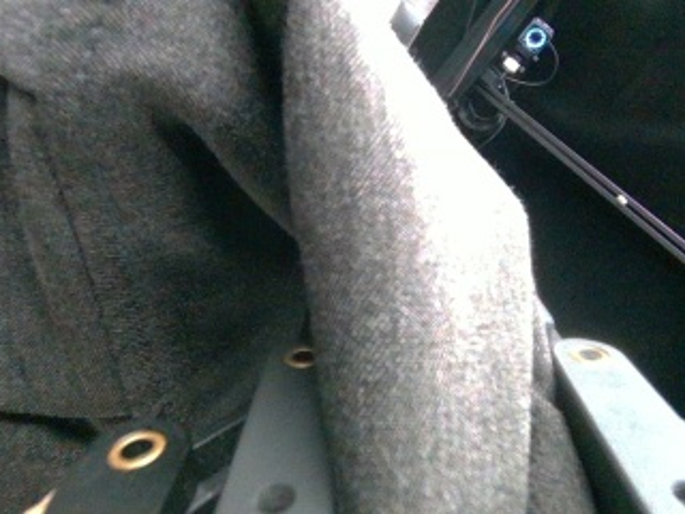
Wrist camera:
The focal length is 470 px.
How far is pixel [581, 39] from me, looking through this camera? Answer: 125.2 centimeters.
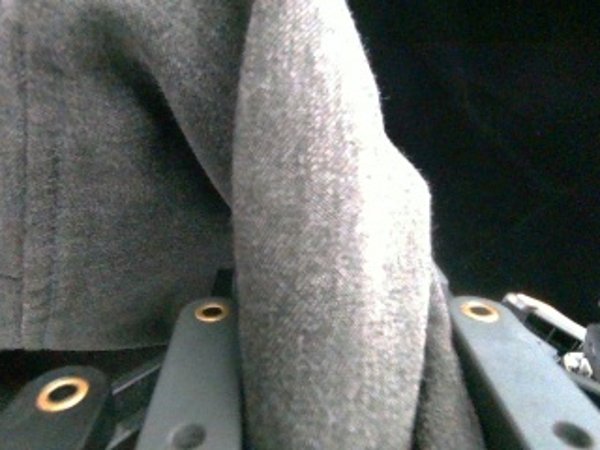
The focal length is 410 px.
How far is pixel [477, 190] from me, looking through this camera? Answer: 110.5 centimeters.
